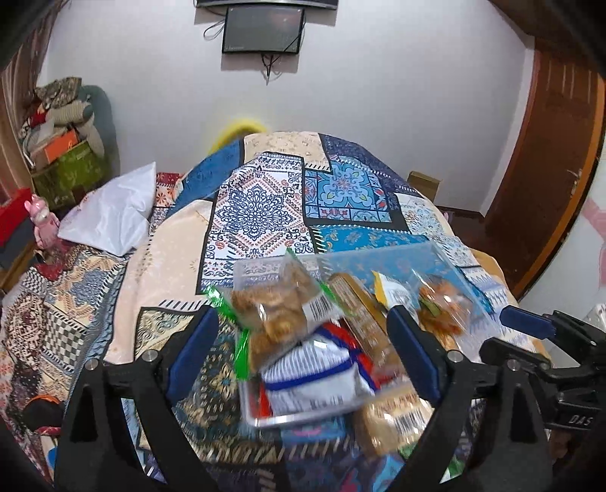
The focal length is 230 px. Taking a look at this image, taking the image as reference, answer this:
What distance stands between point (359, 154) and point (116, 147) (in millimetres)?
1493

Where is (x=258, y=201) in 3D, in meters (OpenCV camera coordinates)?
(-0.085, -0.081, 0.431)

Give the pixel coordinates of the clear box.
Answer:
[379,261]

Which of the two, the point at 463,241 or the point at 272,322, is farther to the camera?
the point at 463,241

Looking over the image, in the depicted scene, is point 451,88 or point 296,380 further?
point 451,88

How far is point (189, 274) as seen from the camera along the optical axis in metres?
0.297

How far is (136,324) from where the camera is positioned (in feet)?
0.718

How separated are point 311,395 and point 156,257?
28.8cm

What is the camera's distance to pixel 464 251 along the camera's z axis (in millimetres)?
402

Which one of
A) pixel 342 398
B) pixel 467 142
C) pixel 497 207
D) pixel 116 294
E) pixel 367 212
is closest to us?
pixel 342 398

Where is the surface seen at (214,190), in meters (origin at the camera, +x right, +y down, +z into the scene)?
(-0.166, -0.100, 0.402)

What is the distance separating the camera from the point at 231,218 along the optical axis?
15.68 inches

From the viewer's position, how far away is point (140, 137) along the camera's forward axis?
3.528 ft

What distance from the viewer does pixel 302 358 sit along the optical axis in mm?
153

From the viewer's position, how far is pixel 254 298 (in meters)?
0.161

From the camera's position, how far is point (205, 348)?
0.088 meters

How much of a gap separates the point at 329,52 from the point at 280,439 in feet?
4.723

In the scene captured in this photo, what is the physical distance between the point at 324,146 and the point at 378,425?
0.578 meters
